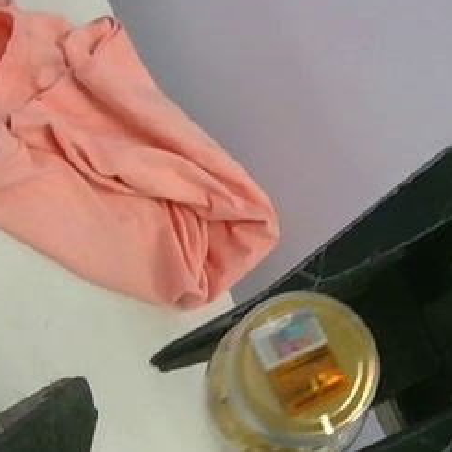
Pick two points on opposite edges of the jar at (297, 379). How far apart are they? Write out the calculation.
True size ≈ 5.1 cm
Endpoints: (232, 445), (358, 319)
Size in pixels = √((358 − 232)² + (445 − 319)²) = 178 px
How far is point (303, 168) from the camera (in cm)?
78.5
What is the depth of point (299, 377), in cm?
18.6
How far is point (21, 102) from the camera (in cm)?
56.3
